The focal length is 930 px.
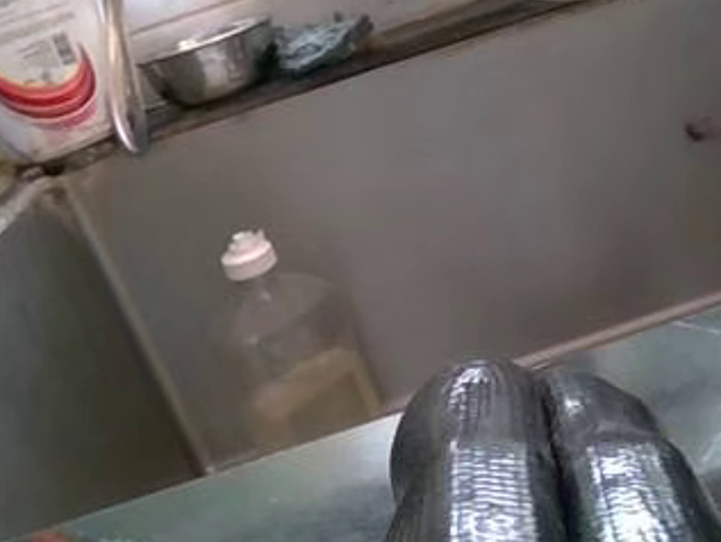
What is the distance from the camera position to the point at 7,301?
1.461 ft

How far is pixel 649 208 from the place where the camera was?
58.5cm

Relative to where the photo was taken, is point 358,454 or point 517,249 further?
point 517,249

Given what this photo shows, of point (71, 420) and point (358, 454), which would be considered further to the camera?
point (71, 420)

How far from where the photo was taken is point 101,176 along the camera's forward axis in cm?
56.1

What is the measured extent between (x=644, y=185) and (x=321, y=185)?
20.8 cm

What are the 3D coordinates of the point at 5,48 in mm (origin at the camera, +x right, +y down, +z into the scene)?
(-195, -121, 537)

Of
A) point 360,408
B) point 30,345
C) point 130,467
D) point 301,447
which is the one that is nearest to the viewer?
point 301,447

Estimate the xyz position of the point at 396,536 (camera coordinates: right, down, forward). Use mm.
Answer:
(3, 20, 67)

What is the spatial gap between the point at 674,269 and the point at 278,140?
0.904 ft

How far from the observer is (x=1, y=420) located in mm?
395

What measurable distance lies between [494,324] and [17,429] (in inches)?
12.44

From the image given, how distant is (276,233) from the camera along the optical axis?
0.58 m

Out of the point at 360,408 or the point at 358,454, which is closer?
the point at 358,454

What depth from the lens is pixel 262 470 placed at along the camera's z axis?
0.17 m

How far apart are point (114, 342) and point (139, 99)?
0.14 m

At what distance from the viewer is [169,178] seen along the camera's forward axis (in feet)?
1.85

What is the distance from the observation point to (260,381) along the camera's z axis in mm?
528

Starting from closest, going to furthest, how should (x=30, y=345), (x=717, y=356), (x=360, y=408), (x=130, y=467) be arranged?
(x=717, y=356)
(x=30, y=345)
(x=130, y=467)
(x=360, y=408)

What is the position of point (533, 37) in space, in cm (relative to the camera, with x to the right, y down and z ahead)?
(10.3, -13.8, 54.4)

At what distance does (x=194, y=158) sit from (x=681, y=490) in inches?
20.23

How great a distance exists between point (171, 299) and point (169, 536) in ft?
1.44

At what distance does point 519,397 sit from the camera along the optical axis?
8.6 cm
